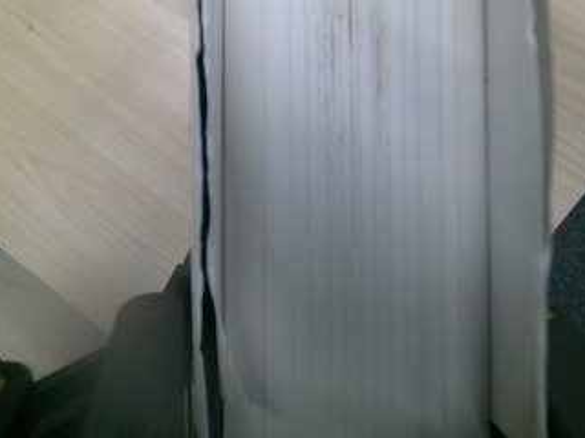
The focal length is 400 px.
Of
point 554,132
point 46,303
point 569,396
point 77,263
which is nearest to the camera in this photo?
point 569,396

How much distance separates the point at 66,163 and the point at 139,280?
0.345 ft

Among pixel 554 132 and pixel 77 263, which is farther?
pixel 77 263

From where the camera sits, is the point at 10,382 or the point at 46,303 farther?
the point at 46,303

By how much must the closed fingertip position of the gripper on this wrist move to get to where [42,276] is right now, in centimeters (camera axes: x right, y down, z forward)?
(-19.8, 3.6, 18.5)

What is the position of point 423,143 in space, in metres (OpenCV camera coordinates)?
(0.022, -0.013, 0.066)

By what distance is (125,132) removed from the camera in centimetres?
29.2

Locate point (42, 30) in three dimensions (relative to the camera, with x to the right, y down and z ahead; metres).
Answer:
(-0.189, -0.143, 0.292)

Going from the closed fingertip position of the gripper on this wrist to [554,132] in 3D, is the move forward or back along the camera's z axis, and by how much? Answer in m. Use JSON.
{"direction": "forward", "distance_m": 0.164}

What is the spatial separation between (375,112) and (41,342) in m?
0.412

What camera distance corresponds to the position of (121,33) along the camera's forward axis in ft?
0.949

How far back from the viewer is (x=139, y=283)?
0.966 ft

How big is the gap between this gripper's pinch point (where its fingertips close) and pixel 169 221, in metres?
0.204

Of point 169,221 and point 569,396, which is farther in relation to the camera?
point 169,221

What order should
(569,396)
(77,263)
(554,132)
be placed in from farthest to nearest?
(77,263)
(554,132)
(569,396)

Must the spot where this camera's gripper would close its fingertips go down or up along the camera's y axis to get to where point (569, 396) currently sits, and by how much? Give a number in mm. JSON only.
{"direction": "down", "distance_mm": 17}

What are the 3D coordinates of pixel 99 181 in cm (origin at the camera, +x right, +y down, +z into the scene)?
(-14.6, -2.8, 29.4)

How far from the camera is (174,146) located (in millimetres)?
290

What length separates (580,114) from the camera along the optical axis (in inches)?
10.87

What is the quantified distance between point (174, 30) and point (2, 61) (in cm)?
13.7

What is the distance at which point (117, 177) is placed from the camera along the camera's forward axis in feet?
0.962

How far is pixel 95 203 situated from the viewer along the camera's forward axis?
29.5cm

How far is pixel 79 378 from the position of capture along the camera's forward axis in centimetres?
6.4

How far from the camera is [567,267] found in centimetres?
95.9

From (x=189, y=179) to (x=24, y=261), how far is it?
0.145 meters

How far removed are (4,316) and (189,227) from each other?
23.3cm

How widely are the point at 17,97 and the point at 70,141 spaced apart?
0.054 m
